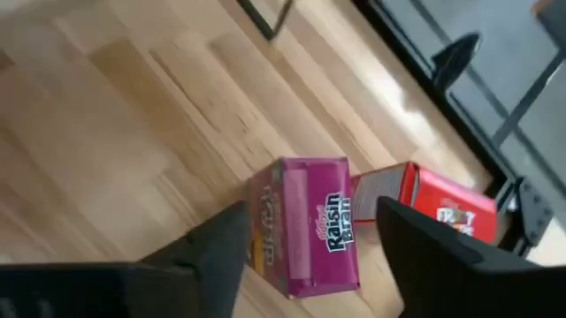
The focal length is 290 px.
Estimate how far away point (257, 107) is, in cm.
29.0
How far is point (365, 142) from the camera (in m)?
0.321
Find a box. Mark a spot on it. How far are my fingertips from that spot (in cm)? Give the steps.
Where the fingertips would meet: pixel (315, 208), depth ~ 10.9 cm
Box: pixel (303, 255), depth ~ 14.4 cm
Forward = object depth - fingertip depth = 14.4 - 10.9 = 3.5 cm
Right of the fingertips ~ -0.2 cm
Down from the fingertips ~ 3.0 cm
Total distance = sqrt(forward**2 + right**2 + down**2) = sqrt(3.5**2 + (-0.2)**2 + 3.0**2) = 4.6 cm
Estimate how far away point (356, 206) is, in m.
0.222
